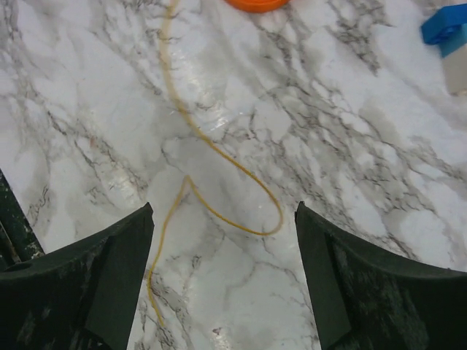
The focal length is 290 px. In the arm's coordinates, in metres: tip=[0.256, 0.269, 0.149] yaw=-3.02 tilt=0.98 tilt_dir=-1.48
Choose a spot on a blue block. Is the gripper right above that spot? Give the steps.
Blue block: pixel (448, 20)
Spot straight below the gripper: (224, 211)
Offset right in the image: about 0.213 m
Offset up in the image: about 0.176 m
Image right, in the arm's axes = (cos(yaw), sin(yaw)) = (cos(-3.02), sin(-3.02)) = (-0.993, -0.121)
Image up, in the arm's axes = (-sin(yaw), cos(yaw)) = (0.121, -0.993)
Move = offset right * image right + offset up * image up = 0.213 * (-0.993, -0.121) + 0.176 * (0.121, -0.993) = (-0.190, -0.201) m
Goal = tip + move = (0.256, 0.269) + (-0.190, -0.201) = (0.066, 0.068) m
Length of the move = sqrt((-0.190)^2 + (-0.201)^2) = 0.277 m
Lined up (within 0.02 m)? 0.277 >= 0.02, so no
